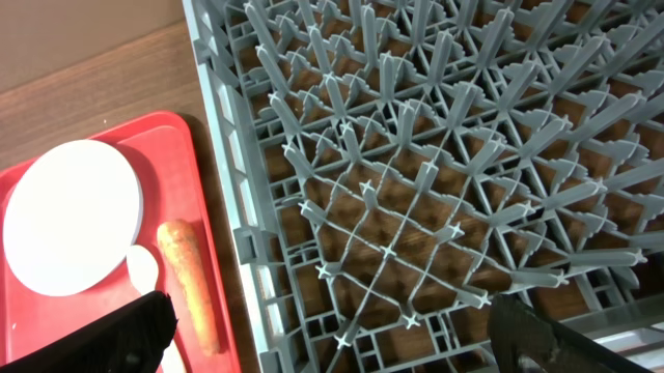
To center on the plate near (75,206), the arm must translate left.
The separation between the fingertips and the carrot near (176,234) measures 297 mm.
From the viewpoint of this photo, the plate is 413 mm away.
